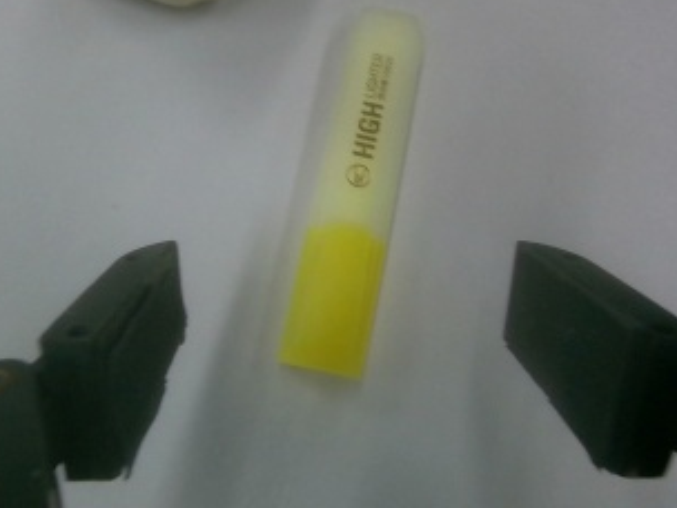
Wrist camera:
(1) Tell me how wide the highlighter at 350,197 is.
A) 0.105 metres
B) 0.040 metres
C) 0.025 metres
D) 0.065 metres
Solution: C
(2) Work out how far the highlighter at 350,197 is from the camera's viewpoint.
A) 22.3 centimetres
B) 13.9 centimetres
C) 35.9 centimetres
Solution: B
